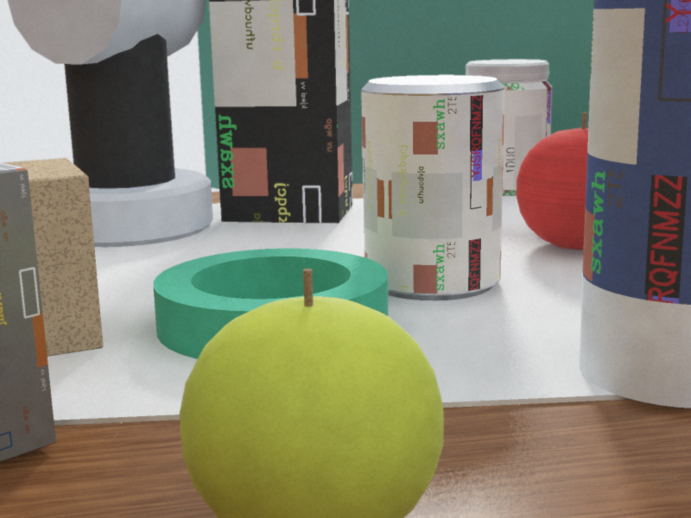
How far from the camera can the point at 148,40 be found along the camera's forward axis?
0.625 metres

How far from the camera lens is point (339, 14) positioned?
2.177 feet

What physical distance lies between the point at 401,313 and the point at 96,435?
0.176 m

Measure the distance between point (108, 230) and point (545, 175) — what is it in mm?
278

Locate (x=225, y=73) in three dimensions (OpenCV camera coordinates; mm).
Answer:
(-84, -129, 664)

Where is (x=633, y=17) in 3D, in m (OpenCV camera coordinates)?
(0.101, -0.084, 0.333)

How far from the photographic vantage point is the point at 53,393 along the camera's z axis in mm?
381

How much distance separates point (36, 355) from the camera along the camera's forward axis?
12.77 inches

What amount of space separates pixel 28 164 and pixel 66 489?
192 millimetres

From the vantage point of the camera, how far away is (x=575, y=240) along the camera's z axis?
568 mm

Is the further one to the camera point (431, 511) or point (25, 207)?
point (25, 207)

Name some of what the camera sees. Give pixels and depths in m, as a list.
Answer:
- can (434, 183): 0.473 m

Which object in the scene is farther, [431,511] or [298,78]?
[298,78]

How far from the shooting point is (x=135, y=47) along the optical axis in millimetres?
619

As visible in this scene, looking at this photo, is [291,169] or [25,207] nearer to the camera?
[25,207]

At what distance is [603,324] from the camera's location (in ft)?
1.208

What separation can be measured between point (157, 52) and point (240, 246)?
14.2 cm

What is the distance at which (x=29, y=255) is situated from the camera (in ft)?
1.039
